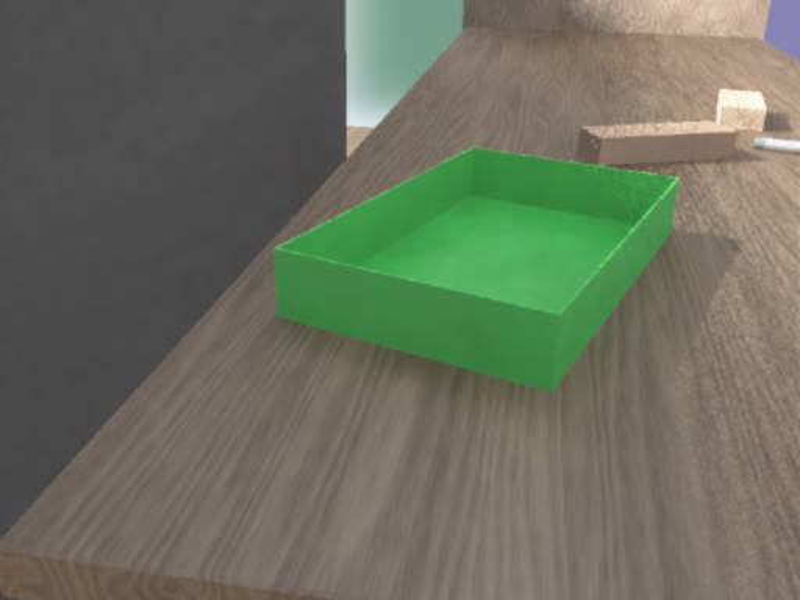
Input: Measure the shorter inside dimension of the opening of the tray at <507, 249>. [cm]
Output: 18.7
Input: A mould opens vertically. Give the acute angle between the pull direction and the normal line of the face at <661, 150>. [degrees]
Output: 90
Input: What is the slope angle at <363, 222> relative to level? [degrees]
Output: 90
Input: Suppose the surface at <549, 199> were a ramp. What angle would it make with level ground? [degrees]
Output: 89
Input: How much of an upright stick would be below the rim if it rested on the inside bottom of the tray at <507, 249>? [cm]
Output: 4.6
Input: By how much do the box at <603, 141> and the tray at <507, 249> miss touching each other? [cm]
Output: 17.5
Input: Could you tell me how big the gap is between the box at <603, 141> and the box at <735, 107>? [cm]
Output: 11.9
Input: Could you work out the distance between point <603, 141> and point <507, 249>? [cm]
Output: 29.7
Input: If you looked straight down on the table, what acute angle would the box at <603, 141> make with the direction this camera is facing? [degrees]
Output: 74
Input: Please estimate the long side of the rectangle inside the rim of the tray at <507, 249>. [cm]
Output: 30.7
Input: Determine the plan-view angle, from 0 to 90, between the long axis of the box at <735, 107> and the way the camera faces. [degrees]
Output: 18
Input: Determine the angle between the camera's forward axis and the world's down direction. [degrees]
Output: 65
